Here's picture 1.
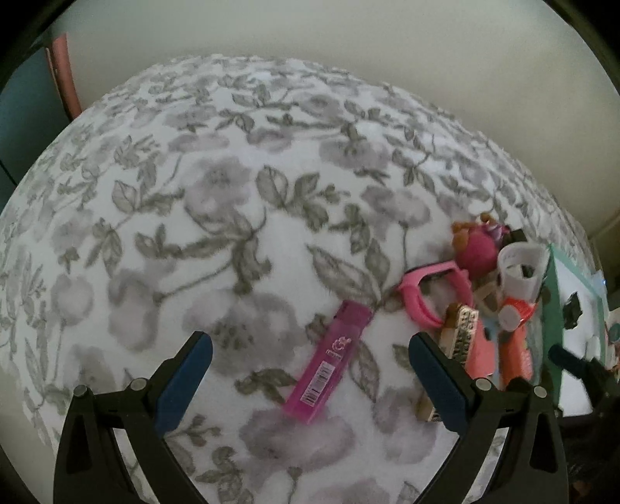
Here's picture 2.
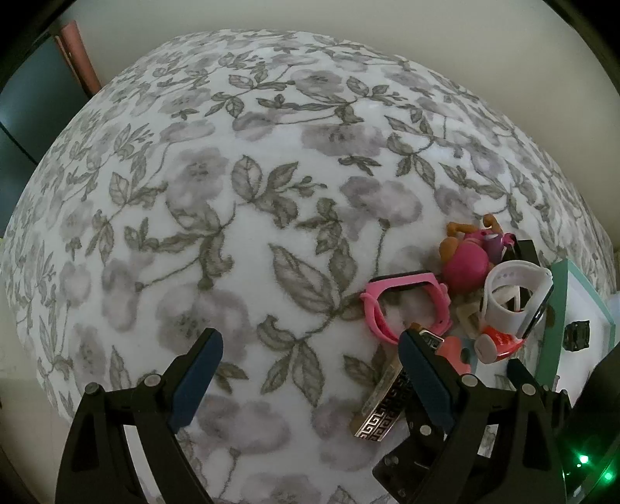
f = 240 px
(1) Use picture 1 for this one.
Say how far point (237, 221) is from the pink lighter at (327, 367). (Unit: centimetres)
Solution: 11.6 centimetres or so.
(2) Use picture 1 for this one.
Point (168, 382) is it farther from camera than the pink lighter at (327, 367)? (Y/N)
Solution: N
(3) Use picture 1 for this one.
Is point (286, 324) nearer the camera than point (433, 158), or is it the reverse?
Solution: point (286, 324)
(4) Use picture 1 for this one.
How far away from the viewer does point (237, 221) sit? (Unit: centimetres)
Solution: It's about 16.7 centimetres away.
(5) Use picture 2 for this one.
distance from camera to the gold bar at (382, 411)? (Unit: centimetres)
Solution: Close to 11.9 centimetres.
